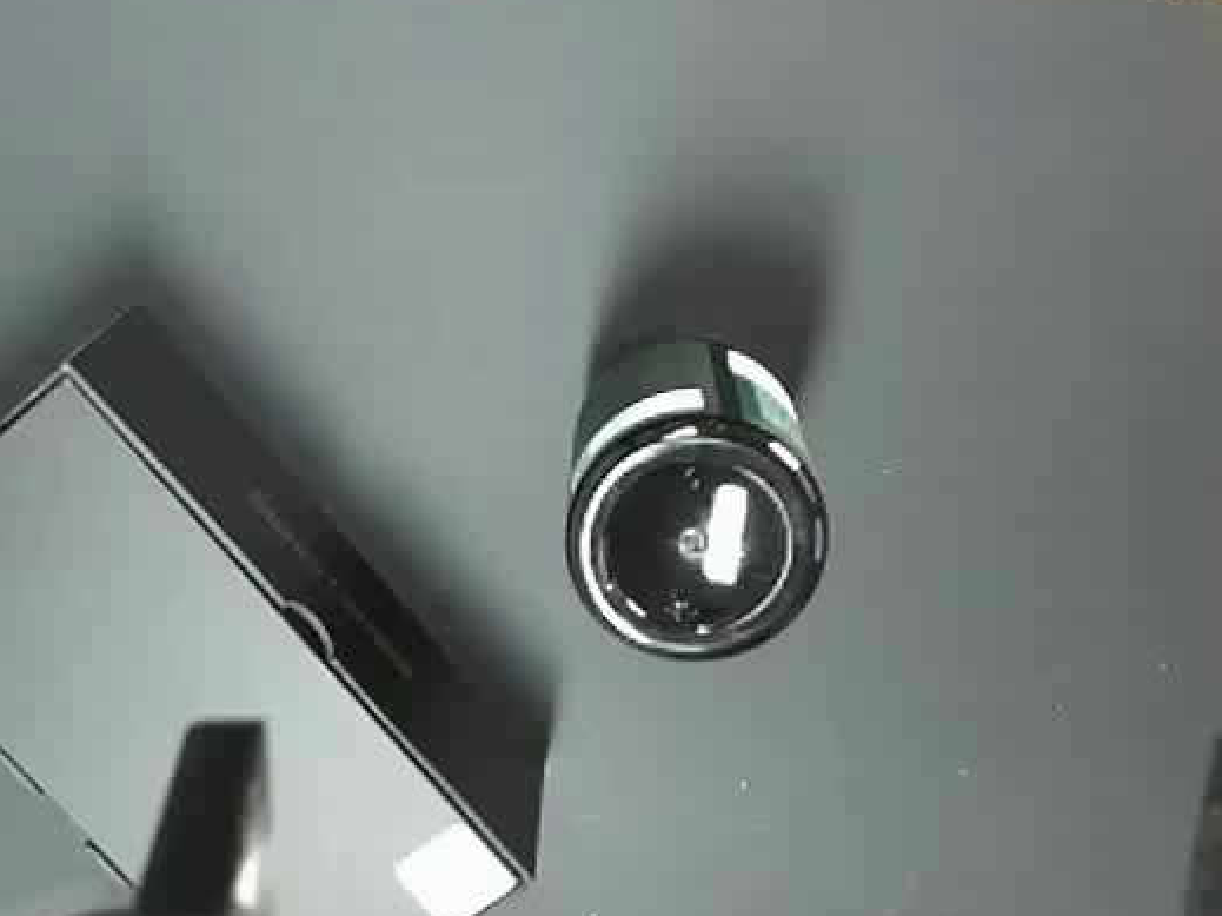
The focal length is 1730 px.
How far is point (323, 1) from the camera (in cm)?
49.1
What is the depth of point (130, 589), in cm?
48.2
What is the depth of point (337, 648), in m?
0.494
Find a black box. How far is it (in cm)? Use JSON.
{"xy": [114, 580], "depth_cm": 48.2}
